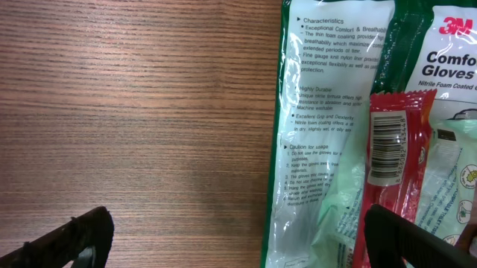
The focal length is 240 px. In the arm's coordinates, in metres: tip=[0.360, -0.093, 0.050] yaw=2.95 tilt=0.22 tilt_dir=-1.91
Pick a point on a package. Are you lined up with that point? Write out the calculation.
Package: pixel (335, 134)
Going straight down, the gripper lands at: (235, 165)
Offset right in the image ~ 0.058 m
Offset up in the image ~ 0.023 m
Image right, in the arm's axes = (cos(yaw), sin(yaw)) = (cos(2.95), sin(2.95)) = (-0.982, 0.190)
Image up, in the arm's axes = (-sin(yaw), cos(yaw)) = (-0.190, -0.982)
Move = offset right * image right + offset up * image up = 0.058 * (-0.982, 0.190) + 0.023 * (-0.190, -0.982) = (-0.061, -0.012) m
New position = tip + move = (0.360, -0.093) + (-0.061, -0.012) = (0.299, -0.105) m
Length of the move = sqrt((-0.061)**2 + (-0.012)**2) = 0.062 m
Lined up (within 0.02 m)? 0.062 >= 0.02, so no
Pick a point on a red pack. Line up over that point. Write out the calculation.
Red pack: pixel (386, 197)
Going straight down, the gripper lands at: (235, 165)
Offset right in the image ~ 0.067 m
Offset up in the image ~ 0.004 m
Image right, in the arm's axes = (cos(yaw), sin(yaw)) = (cos(2.95), sin(2.95)) = (-0.982, 0.190)
Image up, in the arm's axes = (-sin(yaw), cos(yaw)) = (-0.190, -0.982)
Move = offset right * image right + offset up * image up = 0.067 * (-0.982, 0.190) + 0.004 * (-0.190, -0.982) = (-0.067, 0.009) m
New position = tip + move = (0.360, -0.093) + (-0.067, 0.009) = (0.293, -0.084) m
Length of the move = sqrt((-0.067)**2 + 0.009**2) = 0.068 m
Lined up before moving (within 0.02 m)? 0.068 >= 0.02, so no
